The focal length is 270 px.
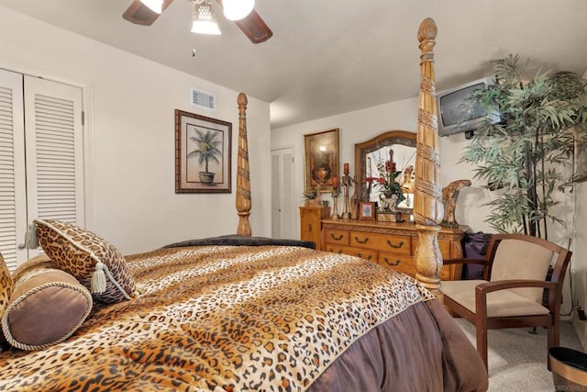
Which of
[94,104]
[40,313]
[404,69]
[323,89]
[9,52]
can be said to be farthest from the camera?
[323,89]

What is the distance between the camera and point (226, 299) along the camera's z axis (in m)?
0.90

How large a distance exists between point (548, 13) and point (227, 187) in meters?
3.09

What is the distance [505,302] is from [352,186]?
240 cm

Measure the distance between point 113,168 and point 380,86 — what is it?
113 inches

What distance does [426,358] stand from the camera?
1086mm

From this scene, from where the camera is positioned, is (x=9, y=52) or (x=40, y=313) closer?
(x=40, y=313)

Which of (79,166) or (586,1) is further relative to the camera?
(79,166)

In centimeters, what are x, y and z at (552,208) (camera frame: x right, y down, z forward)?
(250, 12, 261)

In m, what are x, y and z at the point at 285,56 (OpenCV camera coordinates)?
(-0.07, -1.28, 2.48)

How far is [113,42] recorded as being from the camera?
2.29 metres

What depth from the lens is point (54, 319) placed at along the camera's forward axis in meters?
0.65

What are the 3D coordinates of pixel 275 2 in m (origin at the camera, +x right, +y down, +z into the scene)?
(-0.12, -1.26, 1.77)

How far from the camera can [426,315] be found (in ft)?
3.90

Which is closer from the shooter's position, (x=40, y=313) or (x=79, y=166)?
(x=40, y=313)

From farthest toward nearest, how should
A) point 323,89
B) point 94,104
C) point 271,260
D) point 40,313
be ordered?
point 323,89 → point 94,104 → point 271,260 → point 40,313

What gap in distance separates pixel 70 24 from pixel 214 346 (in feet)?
8.58

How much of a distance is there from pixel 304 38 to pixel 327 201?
257cm

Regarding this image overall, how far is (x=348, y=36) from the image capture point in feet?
7.04

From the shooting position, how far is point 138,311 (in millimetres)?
809

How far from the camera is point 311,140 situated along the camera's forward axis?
4488 millimetres

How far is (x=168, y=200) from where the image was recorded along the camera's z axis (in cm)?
275

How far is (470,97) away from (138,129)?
3153 millimetres
